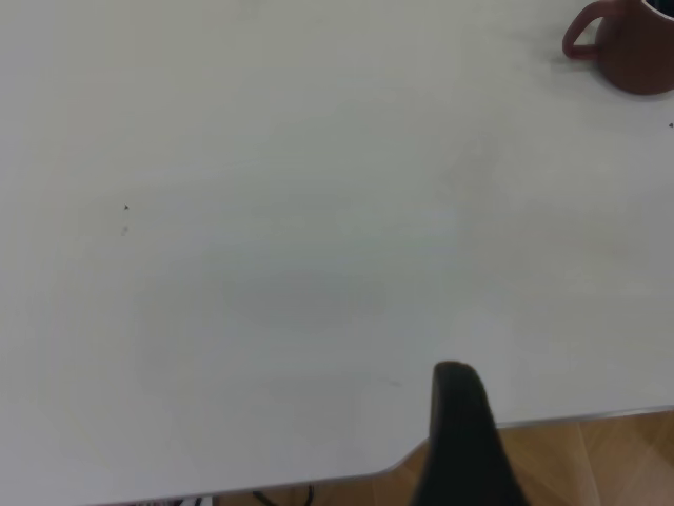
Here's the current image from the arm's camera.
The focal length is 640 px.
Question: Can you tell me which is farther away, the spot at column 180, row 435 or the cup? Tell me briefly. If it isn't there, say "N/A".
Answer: the cup

